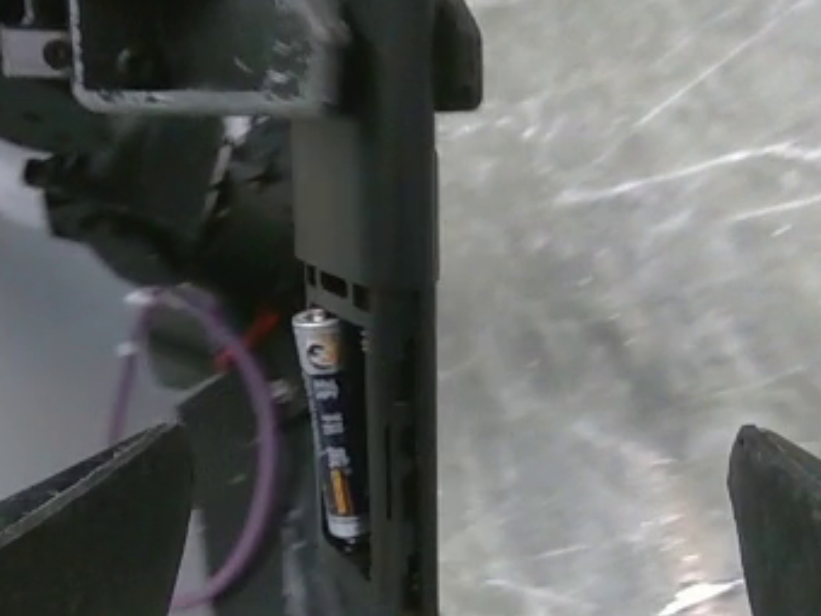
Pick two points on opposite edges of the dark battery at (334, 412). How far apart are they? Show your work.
True size ≈ 4.3 cm
Edge pixels: (317, 311), (356, 542)
Apparent size = √((356 − 317)² + (542 − 311)²) = 234 px
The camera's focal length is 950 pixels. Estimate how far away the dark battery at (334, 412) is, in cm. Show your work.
Depth = focal length × true size ÷ apparent size = 950 × 4.3 ÷ 234 = 17.5 cm
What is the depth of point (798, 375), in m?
0.37
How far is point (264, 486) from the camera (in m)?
0.47
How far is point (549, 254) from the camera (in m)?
0.45
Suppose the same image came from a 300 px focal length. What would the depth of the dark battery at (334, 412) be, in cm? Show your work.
Depth = focal length × true size ÷ apparent size = 300 × 4.3 ÷ 234 = 5.5 cm
